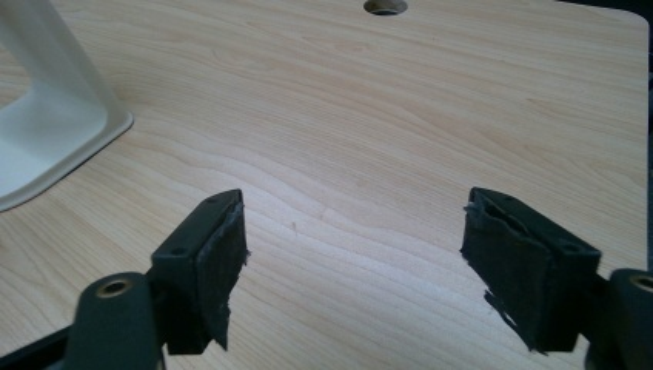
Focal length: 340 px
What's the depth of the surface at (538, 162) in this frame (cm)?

Estimated at 22.7 centimetres.

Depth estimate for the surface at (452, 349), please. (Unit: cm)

About 15.9 centimetres.

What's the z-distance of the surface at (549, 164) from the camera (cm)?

22.6 centimetres or so.

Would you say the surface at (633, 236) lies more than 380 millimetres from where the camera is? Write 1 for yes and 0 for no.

0

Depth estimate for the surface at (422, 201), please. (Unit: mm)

Estimated at 212 millimetres.

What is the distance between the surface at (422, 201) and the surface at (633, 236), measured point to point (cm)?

~11.8 centimetres

